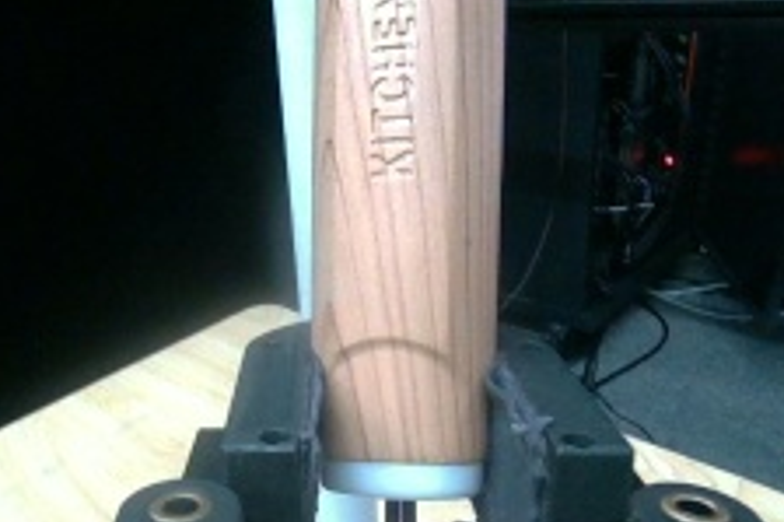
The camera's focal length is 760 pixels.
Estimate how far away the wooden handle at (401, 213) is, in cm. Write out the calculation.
Actual span ~ 2.3 cm
Edge pixels: (316, 213), (495, 213)
Span in pixels = 495 - 316 = 179 px
Depth = focal length * actual span / span in pixels = 760 * 2.3 / 179 = 9.8 cm
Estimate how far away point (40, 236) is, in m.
1.299
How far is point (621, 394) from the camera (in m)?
1.607
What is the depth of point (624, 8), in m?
1.016
